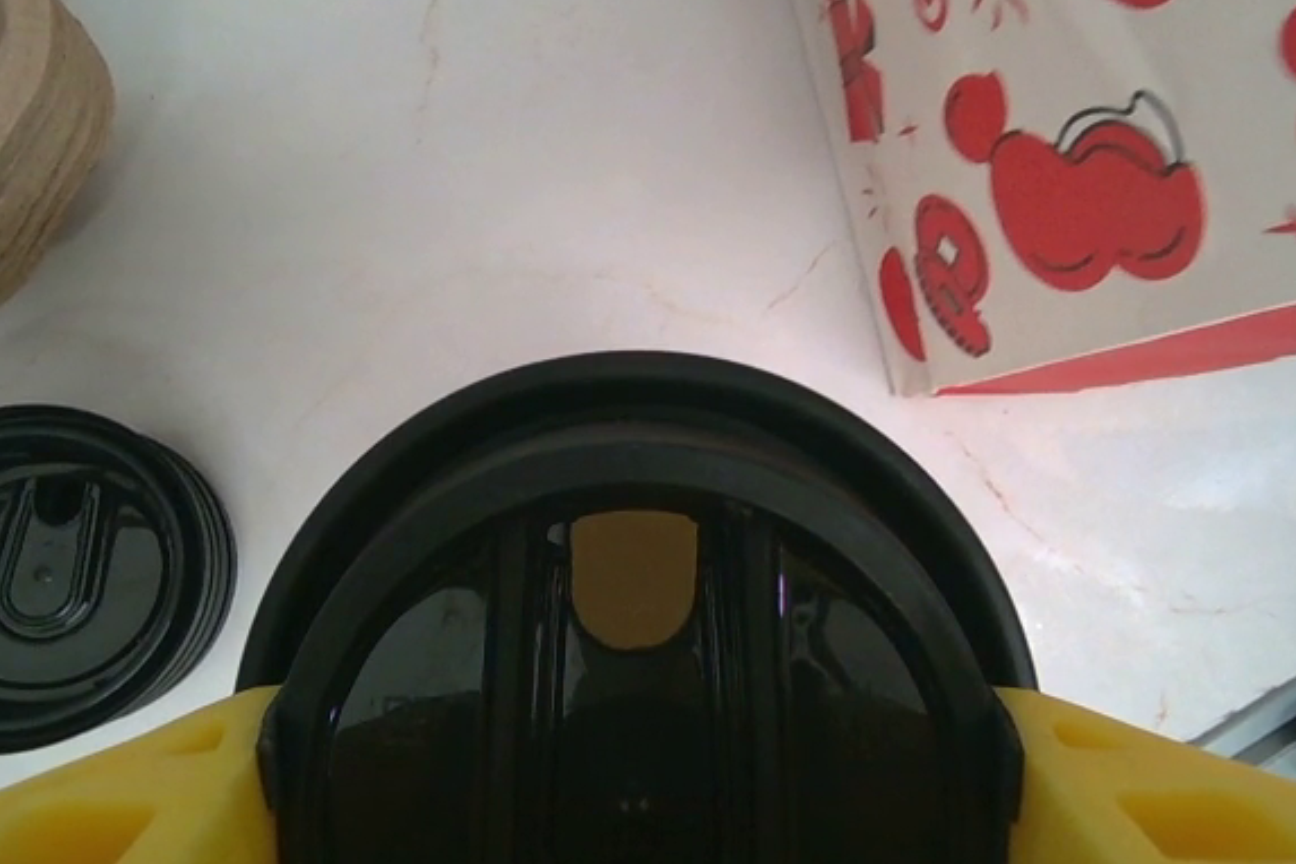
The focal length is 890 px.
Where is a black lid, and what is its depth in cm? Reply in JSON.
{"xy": [68, 550], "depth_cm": 25.0}
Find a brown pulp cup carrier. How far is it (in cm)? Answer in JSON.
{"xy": [7, 78], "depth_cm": 21.5}
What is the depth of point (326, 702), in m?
0.084
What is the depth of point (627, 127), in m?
0.325
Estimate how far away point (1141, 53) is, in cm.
17.6
